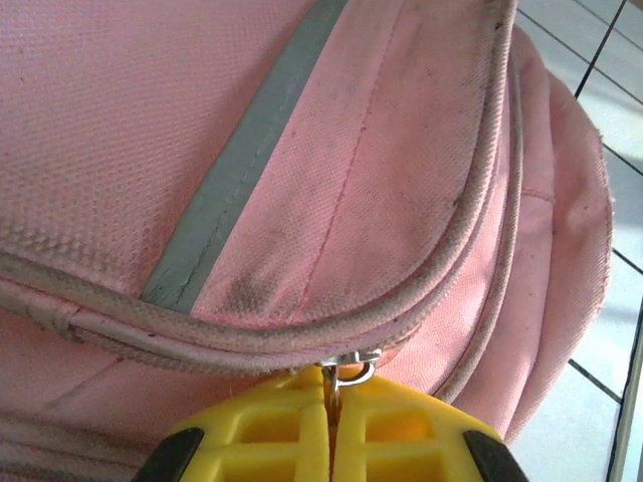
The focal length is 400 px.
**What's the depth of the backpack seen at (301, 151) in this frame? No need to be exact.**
10 centimeters.

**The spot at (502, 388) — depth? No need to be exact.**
12 centimeters.

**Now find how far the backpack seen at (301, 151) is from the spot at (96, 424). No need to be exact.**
8 centimeters.

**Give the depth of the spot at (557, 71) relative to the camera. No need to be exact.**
35 centimeters.

